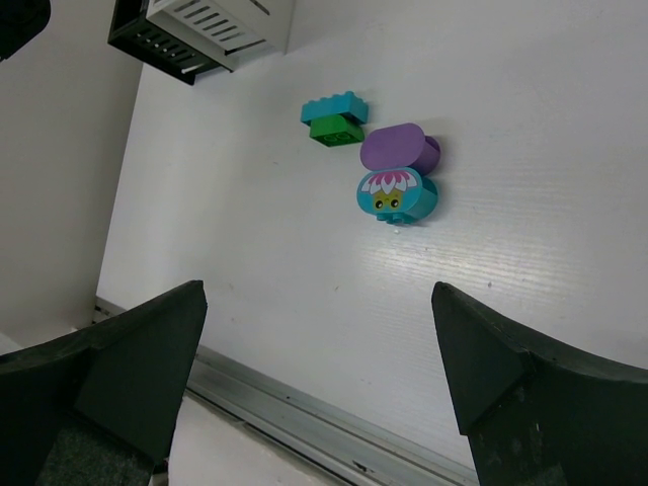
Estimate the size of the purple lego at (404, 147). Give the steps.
True span ≈ 6.7 cm
Endpoints: (363, 144), (439, 151)
Span in the image = √((439 − 363)² + (151 − 144)²) = 76 px
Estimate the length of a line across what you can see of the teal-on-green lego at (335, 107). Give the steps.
True span ≈ 6.9 cm
Endpoints: (302, 108), (367, 107)
Span in the image = √((367 − 302)² + (108 − 107)²) = 65 px
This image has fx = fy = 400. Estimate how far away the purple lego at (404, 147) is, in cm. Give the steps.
Depth = focal length × true span / span in the image = 400 × 6.7 / 76 = 35.3 cm
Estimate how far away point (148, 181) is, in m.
0.671
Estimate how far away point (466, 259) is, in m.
0.315
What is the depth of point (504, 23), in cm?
32.5
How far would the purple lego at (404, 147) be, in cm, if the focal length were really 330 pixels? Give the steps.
Depth = focal length × true span / span in the image = 330 × 6.7 / 76 = 29.1 cm
